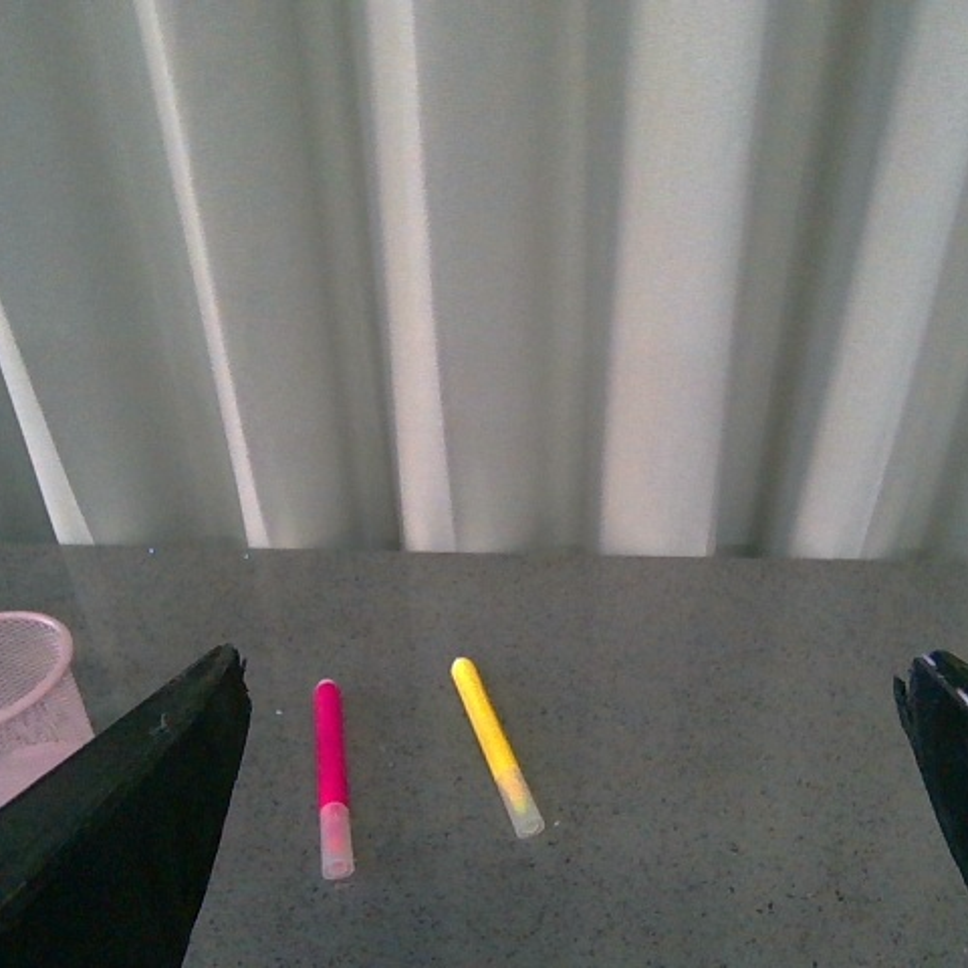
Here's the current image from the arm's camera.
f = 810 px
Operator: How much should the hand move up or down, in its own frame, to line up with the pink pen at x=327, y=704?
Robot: Move the gripper 288 mm down.
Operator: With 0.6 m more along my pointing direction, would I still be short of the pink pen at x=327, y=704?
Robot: No.
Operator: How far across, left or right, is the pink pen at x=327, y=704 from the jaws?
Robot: Should be 112 mm left.
